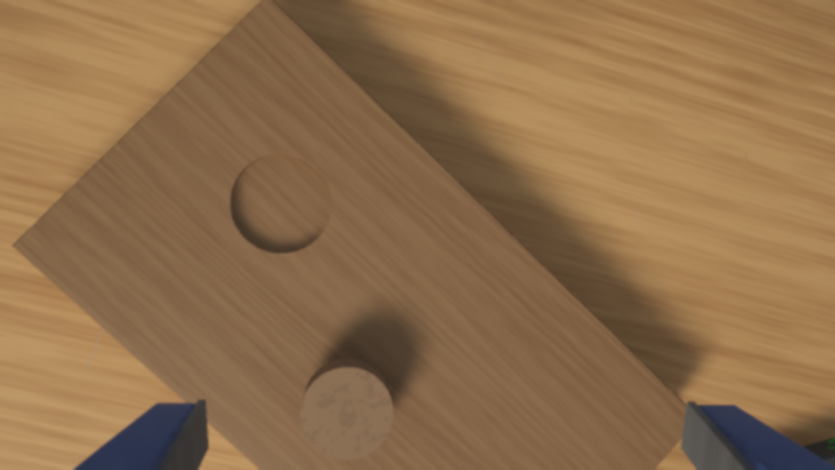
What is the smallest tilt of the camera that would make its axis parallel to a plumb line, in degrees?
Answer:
Approximately 6°
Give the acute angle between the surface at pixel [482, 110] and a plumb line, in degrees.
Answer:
Approximately 90°
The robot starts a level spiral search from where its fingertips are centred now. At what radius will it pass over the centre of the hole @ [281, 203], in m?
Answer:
Approximately 0.06 metres
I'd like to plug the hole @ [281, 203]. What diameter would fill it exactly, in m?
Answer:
Approximately 0.03 metres
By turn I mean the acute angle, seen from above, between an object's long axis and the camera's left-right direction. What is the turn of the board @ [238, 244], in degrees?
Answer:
Approximately 44°
